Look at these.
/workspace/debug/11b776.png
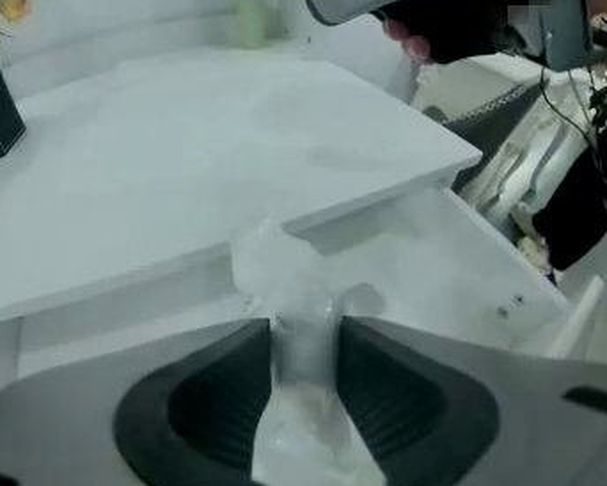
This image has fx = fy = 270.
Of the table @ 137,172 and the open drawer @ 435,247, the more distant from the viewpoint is the open drawer.
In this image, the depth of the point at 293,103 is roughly 320 mm.
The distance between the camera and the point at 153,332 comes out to 261 mm.
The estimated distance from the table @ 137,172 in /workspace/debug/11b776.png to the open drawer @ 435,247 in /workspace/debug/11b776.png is 361 mm.
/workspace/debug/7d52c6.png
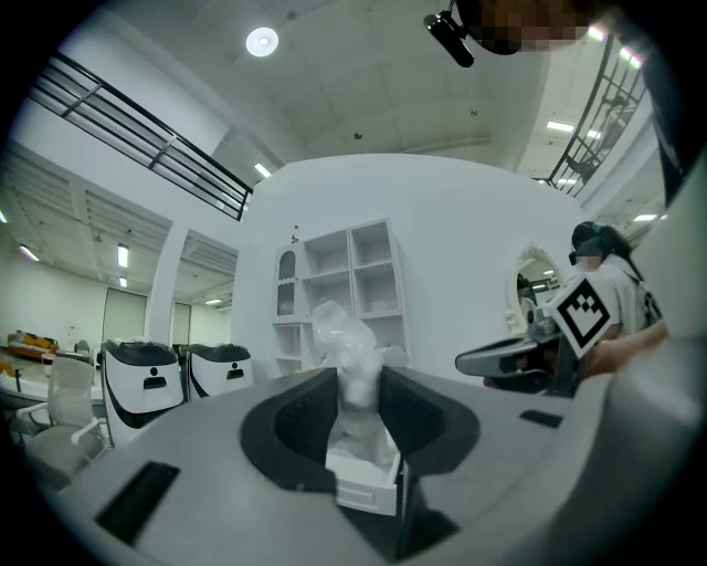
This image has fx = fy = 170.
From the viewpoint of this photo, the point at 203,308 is 4043 mm away.
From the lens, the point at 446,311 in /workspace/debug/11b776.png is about 290 mm away.
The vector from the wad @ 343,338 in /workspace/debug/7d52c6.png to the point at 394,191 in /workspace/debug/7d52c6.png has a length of 1572 mm.
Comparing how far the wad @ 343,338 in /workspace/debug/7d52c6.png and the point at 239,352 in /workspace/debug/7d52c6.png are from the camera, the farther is the point at 239,352 in /workspace/debug/7d52c6.png.
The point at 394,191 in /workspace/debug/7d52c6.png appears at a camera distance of 1375 mm.
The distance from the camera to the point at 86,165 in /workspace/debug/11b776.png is 233 mm.
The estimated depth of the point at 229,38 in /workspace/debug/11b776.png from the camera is 512 mm.
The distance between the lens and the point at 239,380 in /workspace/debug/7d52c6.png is 1138 mm.
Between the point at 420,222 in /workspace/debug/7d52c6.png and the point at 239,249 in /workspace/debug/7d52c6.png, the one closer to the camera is the point at 420,222 in /workspace/debug/7d52c6.png.
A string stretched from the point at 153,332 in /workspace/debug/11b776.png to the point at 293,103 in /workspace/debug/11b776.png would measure 322 mm.
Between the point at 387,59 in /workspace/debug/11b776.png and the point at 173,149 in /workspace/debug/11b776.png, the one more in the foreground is the point at 173,149 in /workspace/debug/11b776.png.
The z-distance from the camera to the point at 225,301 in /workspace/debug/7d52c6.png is 4212 mm.
